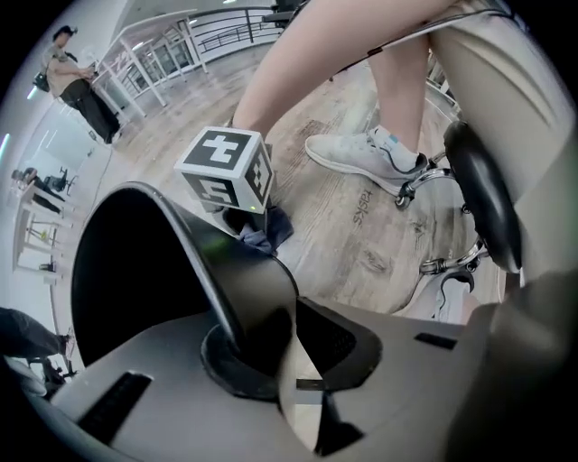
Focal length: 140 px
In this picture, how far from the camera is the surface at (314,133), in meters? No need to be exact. 0.39 meters.
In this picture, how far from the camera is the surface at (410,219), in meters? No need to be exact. 0.29 meters.
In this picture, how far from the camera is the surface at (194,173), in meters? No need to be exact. 0.10 meters.
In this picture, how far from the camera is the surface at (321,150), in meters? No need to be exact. 0.32 meters.
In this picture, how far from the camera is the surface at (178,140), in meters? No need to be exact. 0.44 meters.
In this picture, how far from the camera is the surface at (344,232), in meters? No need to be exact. 0.29 meters.
